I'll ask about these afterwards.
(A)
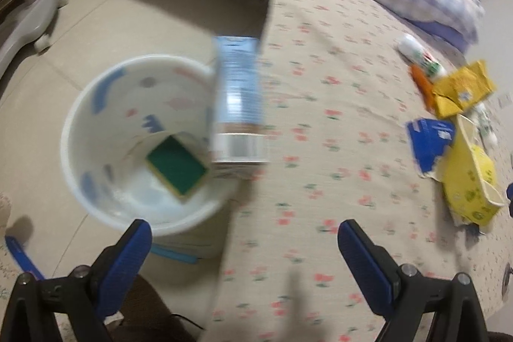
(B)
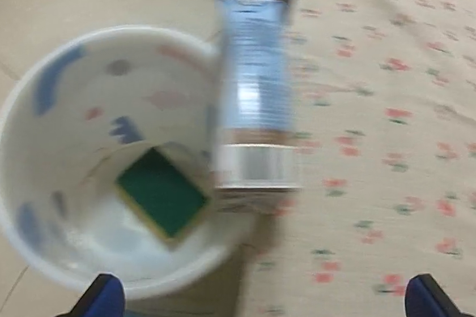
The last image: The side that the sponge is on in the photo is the left.
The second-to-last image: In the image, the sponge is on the left.
